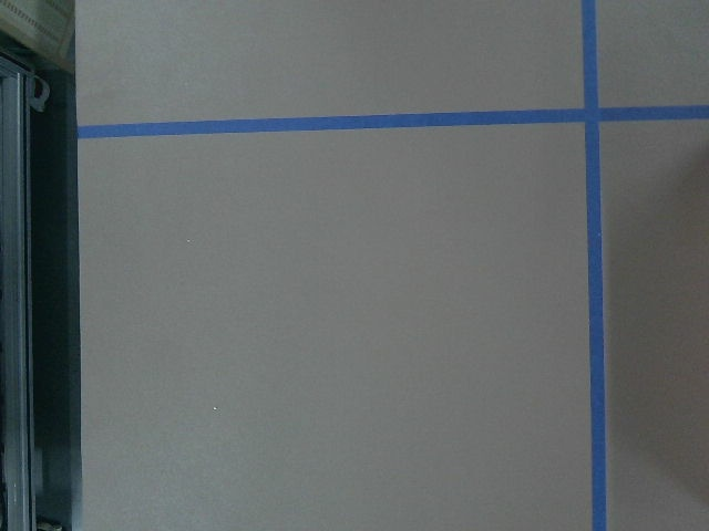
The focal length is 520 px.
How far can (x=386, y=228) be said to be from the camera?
389 millimetres

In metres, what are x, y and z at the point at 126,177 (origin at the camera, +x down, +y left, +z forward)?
(-0.071, 0.178, 0.402)

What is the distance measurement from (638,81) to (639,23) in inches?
1.69

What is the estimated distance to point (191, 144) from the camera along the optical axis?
400 mm

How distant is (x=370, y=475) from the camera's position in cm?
38.7

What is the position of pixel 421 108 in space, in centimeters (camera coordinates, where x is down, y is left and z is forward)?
(-12.0, -5.0, 38.8)

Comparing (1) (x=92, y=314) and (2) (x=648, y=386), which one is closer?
(2) (x=648, y=386)

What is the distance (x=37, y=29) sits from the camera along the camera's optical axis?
1.03 metres

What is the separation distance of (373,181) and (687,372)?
0.877 ft

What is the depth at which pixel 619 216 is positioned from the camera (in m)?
0.38

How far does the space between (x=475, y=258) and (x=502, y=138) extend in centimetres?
9.1

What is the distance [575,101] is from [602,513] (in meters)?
0.30

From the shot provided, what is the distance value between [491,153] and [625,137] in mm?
97

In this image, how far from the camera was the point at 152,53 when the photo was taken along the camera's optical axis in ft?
1.32

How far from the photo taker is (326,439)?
39.0cm

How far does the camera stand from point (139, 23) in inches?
15.89

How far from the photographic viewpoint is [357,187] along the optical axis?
1.283 ft

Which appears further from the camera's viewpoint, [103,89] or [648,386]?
[103,89]

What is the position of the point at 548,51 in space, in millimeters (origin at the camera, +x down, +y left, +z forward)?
(-161, -144, 382)

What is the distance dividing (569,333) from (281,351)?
0.704ft
